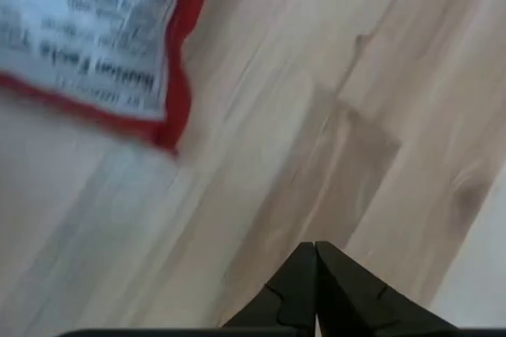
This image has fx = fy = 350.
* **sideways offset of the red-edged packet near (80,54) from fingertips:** Left by 6 centimeters.
